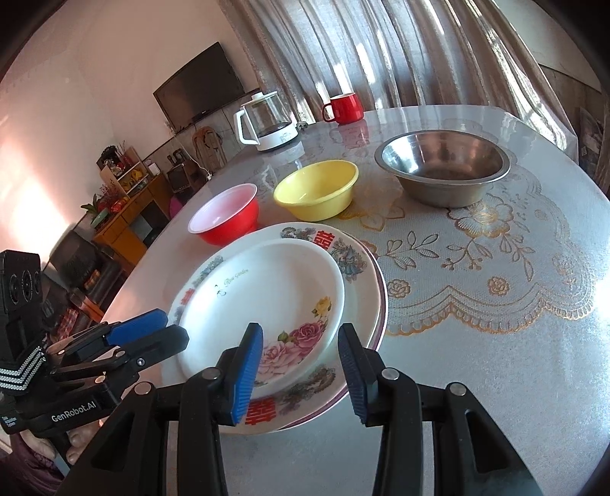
Q: The point at 187,390 is how far from the camera?
A: ~2.5 in.
Q: Is the yellow bowl seen at 317,191 at less than 7 in from the camera?
A: Nope.
Q: Is the steel bowl seen at 442,172 out past 20 in from the camera?
A: Nope.
Q: Give the 3D distance separating the yellow bowl seen at 317,191 and the steel bowl seen at 442,172.
A: ~7.4 in.
Q: For this image, determine the depth of the red bowl seen at 229,221.
A: ~11.0 in.
Q: Guess how far the point at 480,213 is from the lens.
A: ~8.1 in.
Q: how far away is the red bowl seen at 229,221 from the point at 342,104
A: ~20.9 in.
Q: Which is at less depth: the point at 342,104 or the point at 146,125?
A: The point at 342,104.
